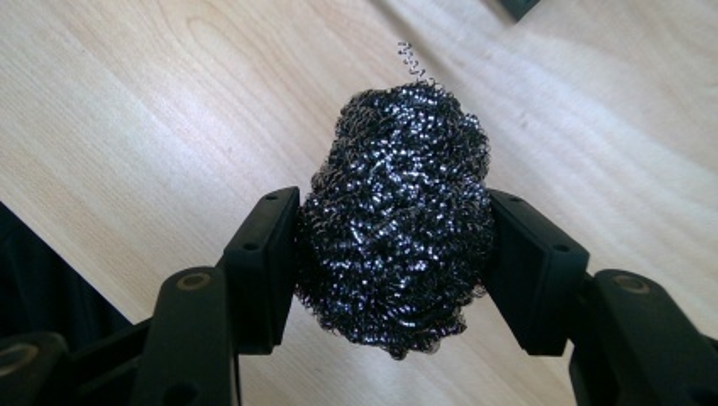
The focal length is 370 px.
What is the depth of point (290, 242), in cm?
9.1
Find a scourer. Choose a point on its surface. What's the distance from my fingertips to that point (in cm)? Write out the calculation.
Where the fingertips would meet: at (387, 231), depth ≈ 11.2 cm
Scourer: at (395, 235), depth ≈ 7.7 cm
Ahead = object depth − fingertip depth = 7.7 − 11.2 = -3.5 cm
Right of the fingertips ≈ -0.1 cm
Down from the fingertips ≈ -0.2 cm
Total distance = √(ahead² + right² + down²) = √((-3.5)² + (-0.1)² + (-0.2)²) = 3.5 cm
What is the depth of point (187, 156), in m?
0.185
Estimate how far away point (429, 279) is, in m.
0.077
